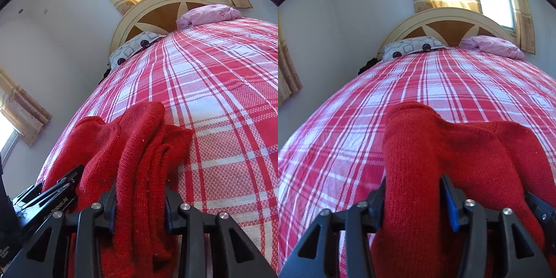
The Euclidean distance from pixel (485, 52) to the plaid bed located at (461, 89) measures 92.0 centimeters.
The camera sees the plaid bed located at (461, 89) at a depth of 30.1 centimeters.
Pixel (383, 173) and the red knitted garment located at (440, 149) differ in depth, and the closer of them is the red knitted garment located at (440, 149).
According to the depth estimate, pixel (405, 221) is 7.4 centimeters from the camera.
